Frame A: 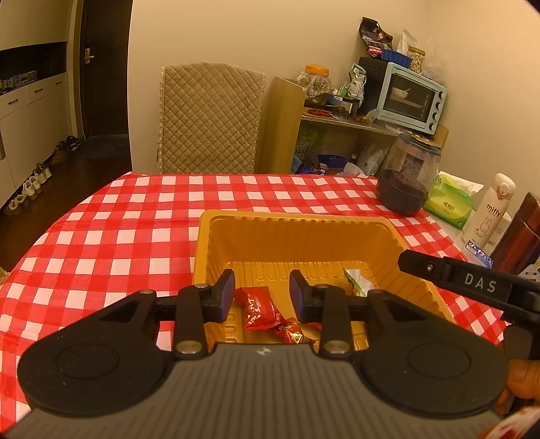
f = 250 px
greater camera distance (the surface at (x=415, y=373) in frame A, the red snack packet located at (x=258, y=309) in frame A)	The red snack packet located at (x=258, y=309) in frame A.
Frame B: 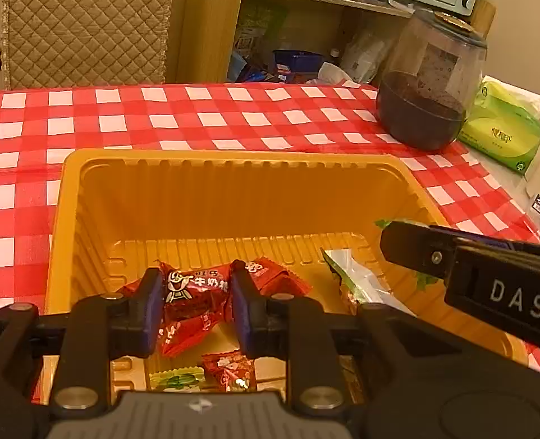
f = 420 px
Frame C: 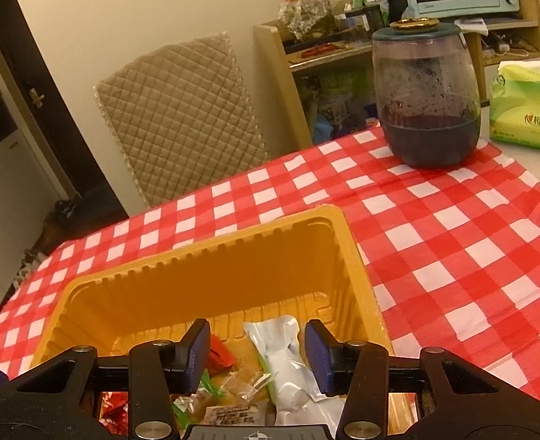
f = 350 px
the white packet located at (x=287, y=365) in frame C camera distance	8.8 in.
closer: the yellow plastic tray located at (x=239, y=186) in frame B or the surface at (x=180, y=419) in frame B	The surface at (x=180, y=419) in frame B.
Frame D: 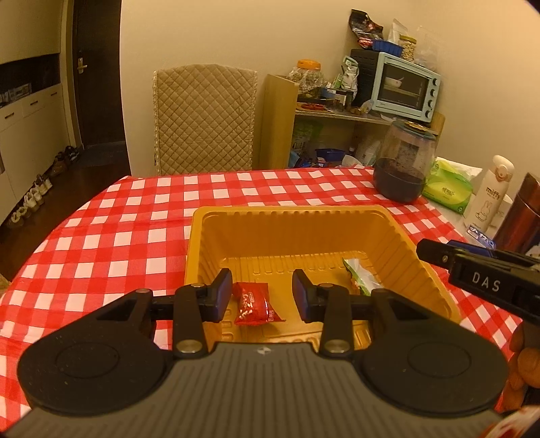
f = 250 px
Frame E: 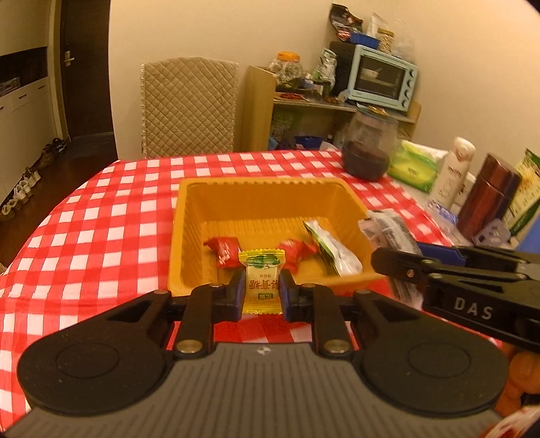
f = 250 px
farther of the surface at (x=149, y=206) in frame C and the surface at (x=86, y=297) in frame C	The surface at (x=149, y=206) in frame C.
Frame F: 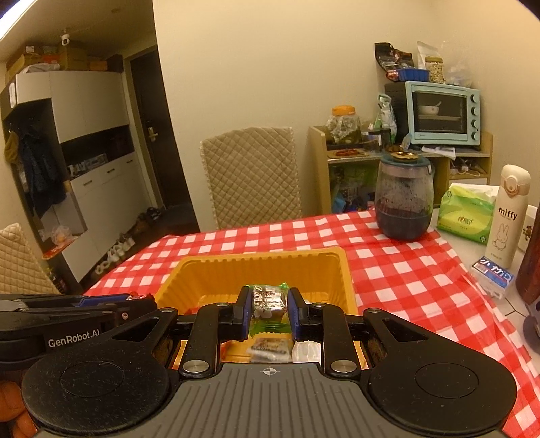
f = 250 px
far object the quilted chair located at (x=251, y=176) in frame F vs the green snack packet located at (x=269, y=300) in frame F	The quilted chair.
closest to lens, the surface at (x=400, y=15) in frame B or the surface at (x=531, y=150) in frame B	The surface at (x=531, y=150) in frame B.
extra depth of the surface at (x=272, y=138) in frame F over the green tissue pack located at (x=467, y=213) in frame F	26.5 in.
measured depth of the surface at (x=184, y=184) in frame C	43.5 in.
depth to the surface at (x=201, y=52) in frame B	41.5 in.
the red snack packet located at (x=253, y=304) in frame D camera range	9.6 in.
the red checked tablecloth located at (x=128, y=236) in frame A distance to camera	13.2 in.
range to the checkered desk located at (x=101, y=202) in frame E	15.5 in.
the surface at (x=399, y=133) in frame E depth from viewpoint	49.1 in.
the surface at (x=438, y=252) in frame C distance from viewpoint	11.4 in.
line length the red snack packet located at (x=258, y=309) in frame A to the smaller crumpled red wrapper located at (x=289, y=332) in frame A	1.6 in.
